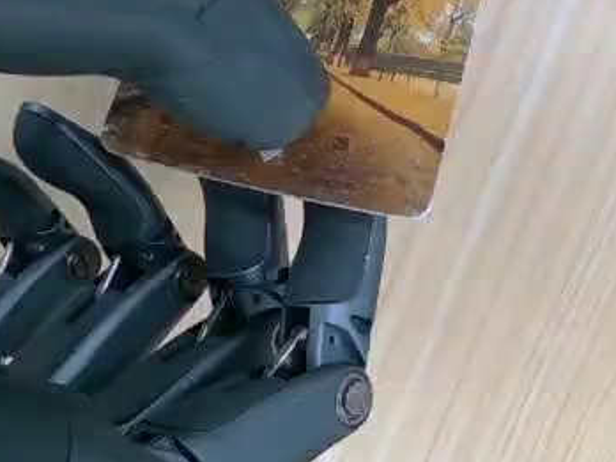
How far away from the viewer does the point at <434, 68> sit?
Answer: roughly 119 mm
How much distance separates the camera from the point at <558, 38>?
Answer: roughly 199 mm
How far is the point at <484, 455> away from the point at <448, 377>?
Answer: roughly 25 mm
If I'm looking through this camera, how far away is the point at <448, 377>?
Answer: roughly 207 mm
